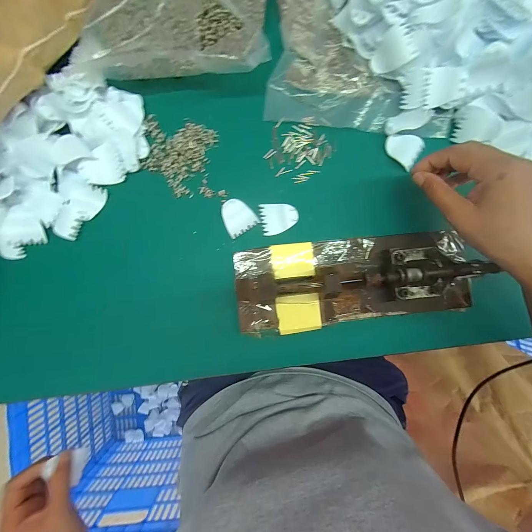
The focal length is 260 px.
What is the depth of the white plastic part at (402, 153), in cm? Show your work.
Opposite edges: (387, 136), (418, 157)
Physical size ≈ 4.7 cm
Size in the image = √((418 − 387)² + (157 − 136)²) = 37 px
Distance from the camera = focal length × physical size ÷ size in the image = 260 × 4.7 ÷ 37 = 33.0 cm
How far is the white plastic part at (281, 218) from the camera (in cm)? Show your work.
Opposite edges: (260, 218), (299, 218)
Physical size ≈ 4.9 cm
Size in the image = 299 − 260 = 39 px
Distance from the camera = focal length × physical size ÷ size in the image = 260 × 4.9 ÷ 39 = 32.7 cm
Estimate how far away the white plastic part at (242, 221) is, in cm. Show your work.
Opposite edges: (226, 200), (246, 231)
Physical size ≈ 4.6 cm
Size in the image = √((246 − 226)² + (231 − 200)²) = 37 px
Distance from the camera = focal length × physical size ÷ size in the image = 260 × 4.6 ÷ 37 = 32.3 cm
